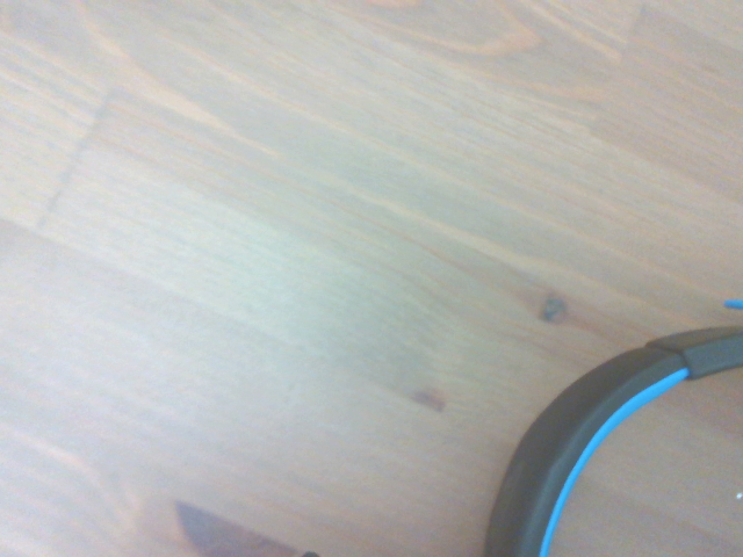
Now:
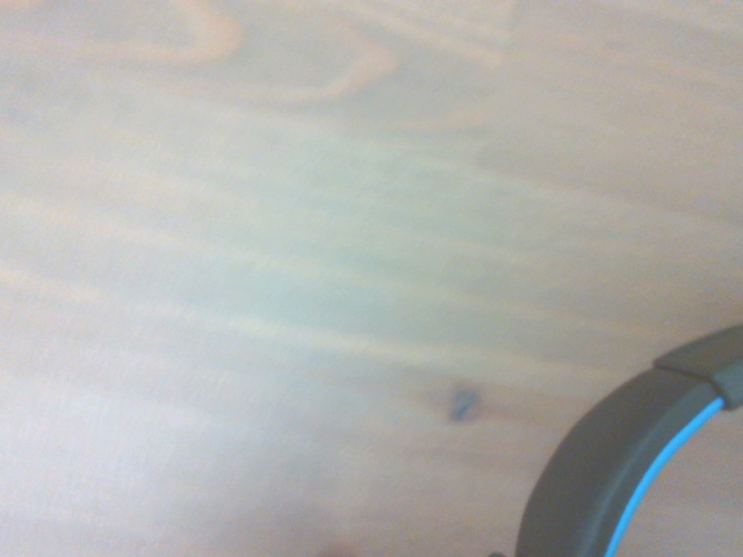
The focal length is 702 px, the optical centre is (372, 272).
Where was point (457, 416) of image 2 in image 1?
[546, 317]
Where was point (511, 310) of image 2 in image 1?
[599, 244]
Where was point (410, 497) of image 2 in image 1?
[497, 369]
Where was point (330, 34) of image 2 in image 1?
[496, 7]
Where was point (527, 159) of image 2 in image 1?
[630, 133]
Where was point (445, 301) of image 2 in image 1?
[549, 225]
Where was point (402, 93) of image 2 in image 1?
[543, 63]
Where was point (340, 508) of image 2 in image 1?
[442, 365]
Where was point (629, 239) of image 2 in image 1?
[698, 211]
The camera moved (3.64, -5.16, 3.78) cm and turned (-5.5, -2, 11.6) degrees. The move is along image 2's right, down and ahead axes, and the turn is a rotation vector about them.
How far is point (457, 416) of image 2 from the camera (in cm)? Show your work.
Same point in image 1: (546, 317)
Lens distortion: small
Corrected for the turn = (546, 317) rotated by (5.5, 2, -11.6) degrees = (571, 211)
Disparity in y = 211 - 416 = -205 px
Pixels from centre = 211 - 272 = -61 px
Depth = (focal length · move down - pixels from centre · move ahead) / disparity = (702 · (-5.16) - (-61) · 3.78) / (-205) = (-3622.32 - (-230.58)) / (-205) = -3391.74 / (-205) = 16.5 cm
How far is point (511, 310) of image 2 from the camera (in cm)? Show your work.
Same point in image 1: (599, 244)
Lens distortion: small
Corrected for the turn = (599, 244) rotated by (5.5, 2, -11.6) degrees = (612, 127)
Disparity in y = 127 - 310 = -183 px
Pixels from centre = 127 - 272 = -145 px
Depth = (focal length · move down - pixels from centre · move ahead) / disparity = (702 · (-5.16) - (-145) · 3.78) / (-183) = (-3622.32 - (-548.1)) / (-183) = -3074.22 / (-183) = 16.8 cm
